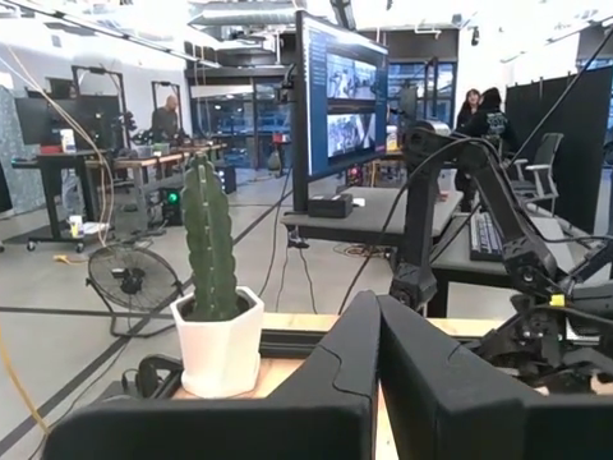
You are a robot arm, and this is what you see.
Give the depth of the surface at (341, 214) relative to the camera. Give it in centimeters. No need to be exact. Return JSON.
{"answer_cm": 120}
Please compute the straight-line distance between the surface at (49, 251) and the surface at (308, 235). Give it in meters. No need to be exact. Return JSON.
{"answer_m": 3.82}
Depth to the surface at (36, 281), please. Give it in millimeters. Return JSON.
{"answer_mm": 3378}
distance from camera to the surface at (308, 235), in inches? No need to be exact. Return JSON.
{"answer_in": 47}
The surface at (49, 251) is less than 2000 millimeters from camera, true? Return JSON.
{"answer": false}
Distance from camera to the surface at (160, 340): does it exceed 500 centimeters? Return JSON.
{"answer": false}
